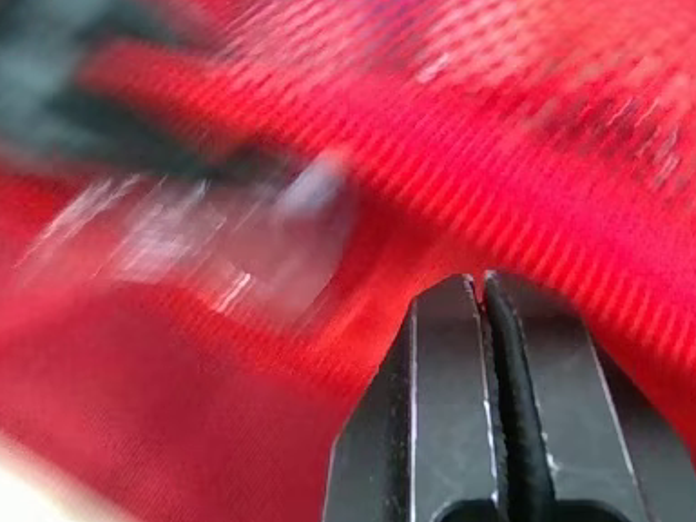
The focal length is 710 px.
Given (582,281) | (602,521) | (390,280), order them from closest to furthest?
(602,521), (582,281), (390,280)

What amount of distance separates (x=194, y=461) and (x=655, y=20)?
10.7cm

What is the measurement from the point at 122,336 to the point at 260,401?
0.092 ft

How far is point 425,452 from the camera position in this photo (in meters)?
0.06

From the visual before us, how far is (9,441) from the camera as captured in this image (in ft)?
0.41

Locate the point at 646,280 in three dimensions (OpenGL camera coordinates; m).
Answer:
(0.034, -0.002, -0.077)

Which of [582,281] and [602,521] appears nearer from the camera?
[602,521]

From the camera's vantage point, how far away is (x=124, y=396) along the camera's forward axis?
12.6 cm

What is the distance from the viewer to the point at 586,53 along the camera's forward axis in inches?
4.41

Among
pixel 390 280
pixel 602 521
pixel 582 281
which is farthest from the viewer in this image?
pixel 390 280

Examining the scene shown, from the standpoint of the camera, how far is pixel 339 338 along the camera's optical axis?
0.390ft

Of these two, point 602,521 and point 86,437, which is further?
point 86,437

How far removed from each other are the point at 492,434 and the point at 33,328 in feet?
0.32

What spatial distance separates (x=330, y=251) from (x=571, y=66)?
49 millimetres

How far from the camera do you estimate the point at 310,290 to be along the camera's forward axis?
0.12 m

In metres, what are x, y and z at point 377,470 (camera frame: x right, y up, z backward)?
(0.003, -0.019, -0.063)

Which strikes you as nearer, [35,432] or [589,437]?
[589,437]

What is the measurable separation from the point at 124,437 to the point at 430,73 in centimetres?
8.0

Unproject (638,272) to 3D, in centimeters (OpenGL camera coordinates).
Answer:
(3.3, -0.1, -7.7)

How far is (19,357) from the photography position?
0.427ft

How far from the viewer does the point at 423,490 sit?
5.8cm

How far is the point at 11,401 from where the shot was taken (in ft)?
0.42

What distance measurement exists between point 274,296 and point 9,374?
1.97 inches
